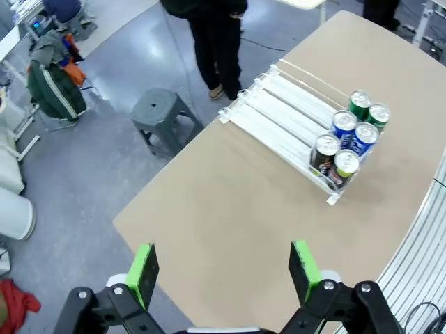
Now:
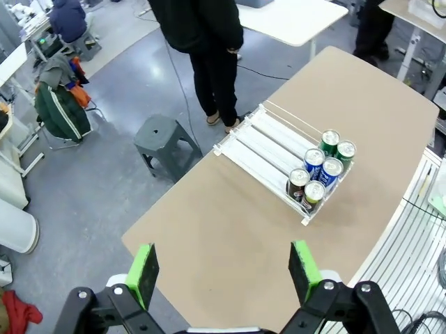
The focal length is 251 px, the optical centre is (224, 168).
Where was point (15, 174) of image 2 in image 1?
[11, 158]
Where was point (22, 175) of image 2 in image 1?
[18, 159]
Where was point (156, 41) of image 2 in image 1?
[155, 16]
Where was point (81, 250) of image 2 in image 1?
[78, 236]
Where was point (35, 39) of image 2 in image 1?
[29, 22]
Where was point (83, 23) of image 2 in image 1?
[77, 2]
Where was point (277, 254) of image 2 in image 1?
[298, 239]
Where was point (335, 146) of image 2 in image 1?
[367, 109]
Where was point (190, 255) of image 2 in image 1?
[193, 241]
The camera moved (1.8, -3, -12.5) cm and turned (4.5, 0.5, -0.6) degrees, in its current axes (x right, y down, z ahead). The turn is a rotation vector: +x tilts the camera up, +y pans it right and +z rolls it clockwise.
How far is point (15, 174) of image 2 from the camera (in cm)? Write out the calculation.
In image 1: (11, 158)
Lens distortion: too large to triangulate
Depth by eye ≈ 197.7 cm
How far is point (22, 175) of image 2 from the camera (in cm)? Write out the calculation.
In image 1: (18, 159)
Lens distortion: too large to triangulate
Depth by eye ≈ 212.9 cm
